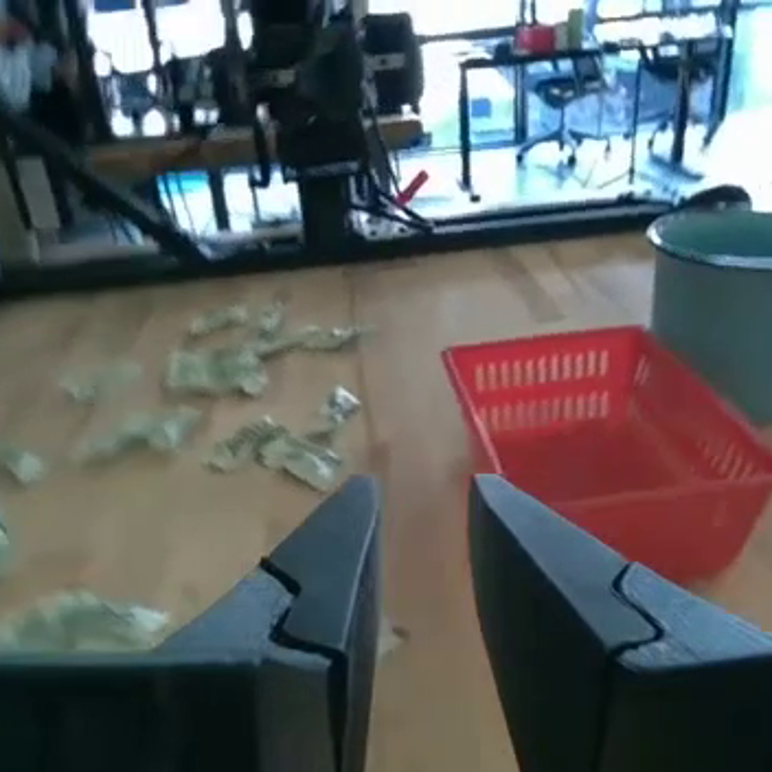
I need to move sideways to line up with the red basket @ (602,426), and the move is 11.9cm to the right.
Along the gripper's pointing direction, the red basket lies ahead of the fingertips by 27.6cm.
Along the gripper's pointing direction, the bin @ (753,275) lies ahead of the fingertips by 25.9cm.
Measured sideways from the fingers, the position of the bin @ (753,275) is 18.1cm to the right.
